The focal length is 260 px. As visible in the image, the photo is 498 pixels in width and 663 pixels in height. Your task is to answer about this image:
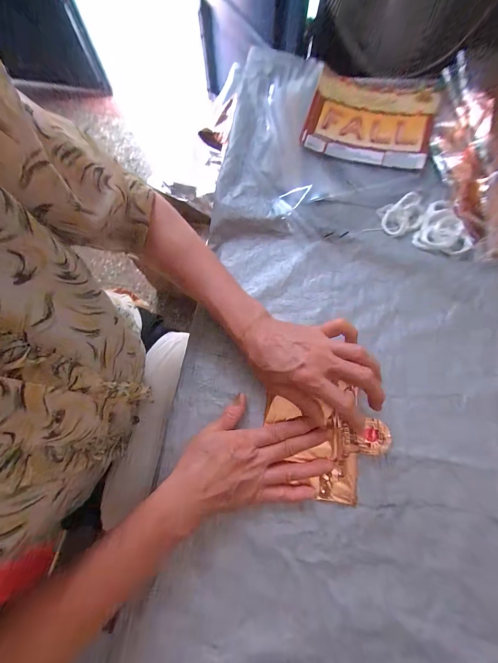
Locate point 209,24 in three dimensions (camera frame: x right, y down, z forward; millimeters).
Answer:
(-186, -1463, 1232)

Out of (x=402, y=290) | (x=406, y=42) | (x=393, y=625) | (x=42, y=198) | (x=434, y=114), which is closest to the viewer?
(x=42, y=198)

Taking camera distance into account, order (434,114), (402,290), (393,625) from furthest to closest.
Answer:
(434,114), (402,290), (393,625)

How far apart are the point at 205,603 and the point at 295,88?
78.9 centimetres

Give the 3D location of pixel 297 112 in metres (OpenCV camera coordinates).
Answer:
(0.089, -0.407, 0.480)

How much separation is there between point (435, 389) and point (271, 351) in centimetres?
21.9

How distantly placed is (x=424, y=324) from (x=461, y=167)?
0.262 metres

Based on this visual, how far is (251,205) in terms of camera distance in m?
0.397

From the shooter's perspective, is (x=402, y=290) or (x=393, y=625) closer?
(x=393, y=625)

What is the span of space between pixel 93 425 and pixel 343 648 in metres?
0.332

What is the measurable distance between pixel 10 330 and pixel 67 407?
81mm

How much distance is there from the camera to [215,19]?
4.151 ft

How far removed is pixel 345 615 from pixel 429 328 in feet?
1.109

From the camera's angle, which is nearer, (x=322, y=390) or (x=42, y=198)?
(x=42, y=198)

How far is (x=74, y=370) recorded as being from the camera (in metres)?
0.219

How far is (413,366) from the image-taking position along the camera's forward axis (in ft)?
1.099

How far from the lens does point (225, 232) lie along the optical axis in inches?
15.78

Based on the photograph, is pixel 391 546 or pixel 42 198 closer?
pixel 42 198

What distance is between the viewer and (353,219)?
39.7 cm

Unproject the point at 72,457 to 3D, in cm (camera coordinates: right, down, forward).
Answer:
(-15.7, 11.2, 23.1)

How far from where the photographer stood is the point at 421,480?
0.973ft

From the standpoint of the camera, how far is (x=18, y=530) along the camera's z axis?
20.0 cm

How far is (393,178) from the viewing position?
1.357ft
